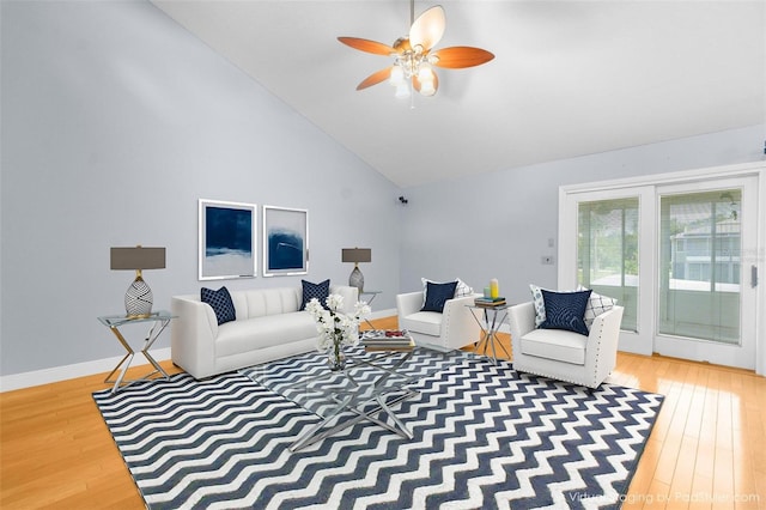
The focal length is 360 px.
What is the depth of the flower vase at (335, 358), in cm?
254.7
